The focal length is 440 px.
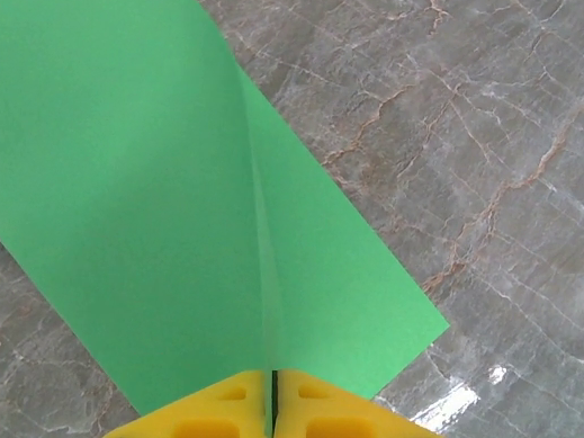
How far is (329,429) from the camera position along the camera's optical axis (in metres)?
0.071

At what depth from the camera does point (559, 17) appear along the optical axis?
17.5cm

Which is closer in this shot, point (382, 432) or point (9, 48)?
point (382, 432)

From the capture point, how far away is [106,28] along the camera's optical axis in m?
0.146

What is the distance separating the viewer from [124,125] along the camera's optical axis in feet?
0.467

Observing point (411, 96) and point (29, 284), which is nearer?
point (29, 284)

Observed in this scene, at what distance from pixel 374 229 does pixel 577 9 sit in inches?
4.72

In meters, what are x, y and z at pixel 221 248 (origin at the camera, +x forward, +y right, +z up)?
(0.142, -0.023, -0.009)

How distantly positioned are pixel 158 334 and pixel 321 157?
0.079m

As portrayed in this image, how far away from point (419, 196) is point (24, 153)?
13.1 cm

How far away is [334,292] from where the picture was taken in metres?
0.146

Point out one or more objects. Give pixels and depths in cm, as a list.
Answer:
- paper [125,151]: 14.1 cm

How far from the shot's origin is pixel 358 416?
0.071 metres

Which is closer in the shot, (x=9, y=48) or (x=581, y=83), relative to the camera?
(x=9, y=48)

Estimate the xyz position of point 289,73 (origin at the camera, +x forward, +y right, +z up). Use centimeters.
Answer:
(15.4, -0.1, 5.0)

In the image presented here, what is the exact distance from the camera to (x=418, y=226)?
0.154 meters

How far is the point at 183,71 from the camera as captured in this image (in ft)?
0.486
